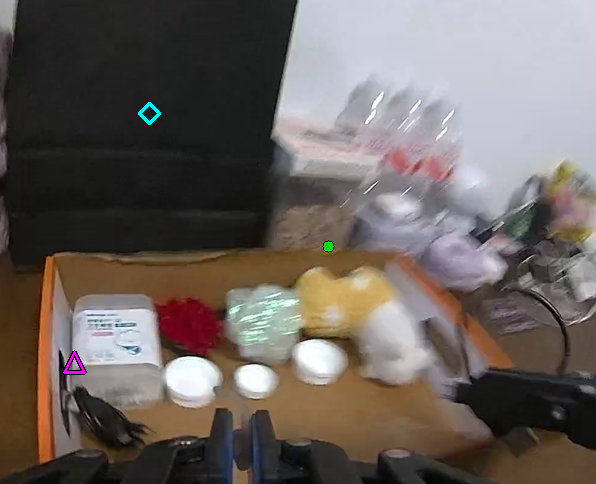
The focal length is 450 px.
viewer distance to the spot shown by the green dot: 524 millimeters.
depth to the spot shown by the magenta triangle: 266 millimeters.
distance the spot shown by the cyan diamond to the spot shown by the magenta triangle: 233 millimeters.
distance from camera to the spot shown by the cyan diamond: 385 millimeters.
